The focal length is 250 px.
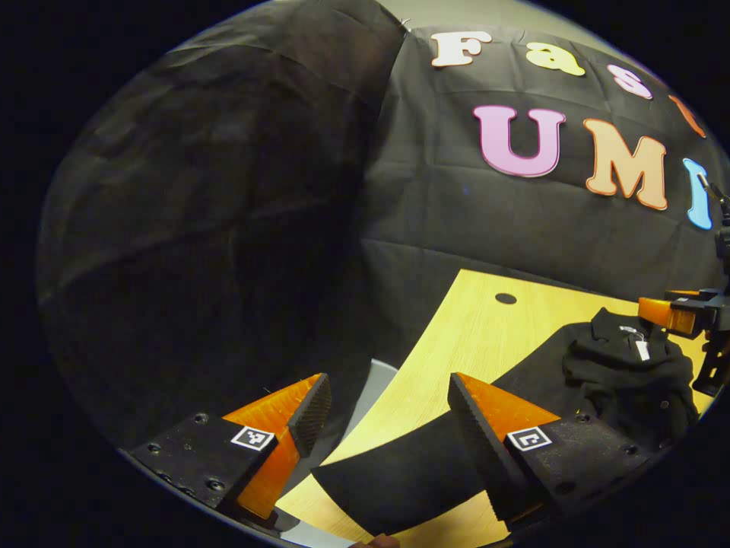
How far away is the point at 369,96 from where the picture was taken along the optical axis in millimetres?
576

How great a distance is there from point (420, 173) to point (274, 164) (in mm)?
550

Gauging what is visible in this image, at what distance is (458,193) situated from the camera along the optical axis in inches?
28.18

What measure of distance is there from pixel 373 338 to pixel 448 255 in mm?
546

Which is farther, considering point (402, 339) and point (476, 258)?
point (402, 339)

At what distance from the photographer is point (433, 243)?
82.6cm

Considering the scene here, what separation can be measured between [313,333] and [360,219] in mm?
501

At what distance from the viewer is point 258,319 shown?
0.46 meters

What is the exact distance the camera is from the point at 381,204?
84.8 centimetres

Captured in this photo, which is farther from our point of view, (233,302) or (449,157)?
(449,157)

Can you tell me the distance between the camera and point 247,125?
0.29 metres

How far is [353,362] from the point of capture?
2.994ft

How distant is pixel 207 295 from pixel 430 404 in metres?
0.37

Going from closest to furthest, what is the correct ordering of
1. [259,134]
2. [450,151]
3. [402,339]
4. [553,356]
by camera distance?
1. [553,356]
2. [259,134]
3. [450,151]
4. [402,339]

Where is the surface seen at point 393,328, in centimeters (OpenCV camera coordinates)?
(12.0, 26.8, 101.1)

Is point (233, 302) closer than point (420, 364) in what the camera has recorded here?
No

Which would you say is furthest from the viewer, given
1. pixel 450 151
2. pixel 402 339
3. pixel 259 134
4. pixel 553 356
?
pixel 402 339

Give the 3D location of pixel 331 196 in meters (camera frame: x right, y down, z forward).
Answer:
(-0.093, -0.236, 0.617)

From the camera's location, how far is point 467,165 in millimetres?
660

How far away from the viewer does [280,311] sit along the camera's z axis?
1.719ft

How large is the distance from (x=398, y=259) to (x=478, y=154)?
52.7 cm

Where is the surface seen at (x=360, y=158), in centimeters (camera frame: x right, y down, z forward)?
(-2.7, -45.3, 74.8)

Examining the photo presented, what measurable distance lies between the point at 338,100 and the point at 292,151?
0.24m
